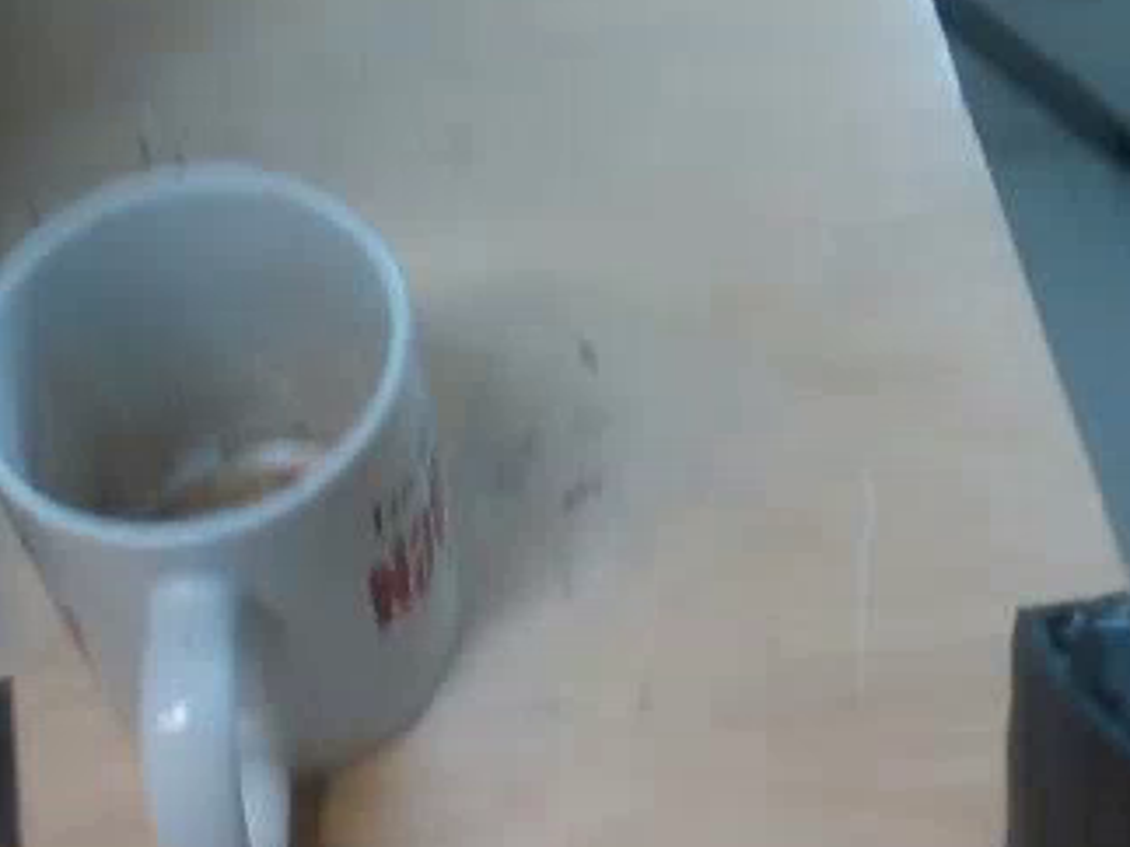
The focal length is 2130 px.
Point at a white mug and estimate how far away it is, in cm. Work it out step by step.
Position in the image: (194, 369)
Edge pixels: (108, 185), (364, 746)
Span in pixels = √((364 - 108)² + (746 - 185)²) = 617 px
True span ≈ 12.3 cm
Distance from the camera = focal length × true span / span in pixels = 2130 × 12.3 / 617 = 42.5 cm
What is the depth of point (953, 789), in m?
0.422
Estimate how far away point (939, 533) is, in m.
0.456
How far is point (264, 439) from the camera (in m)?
0.461
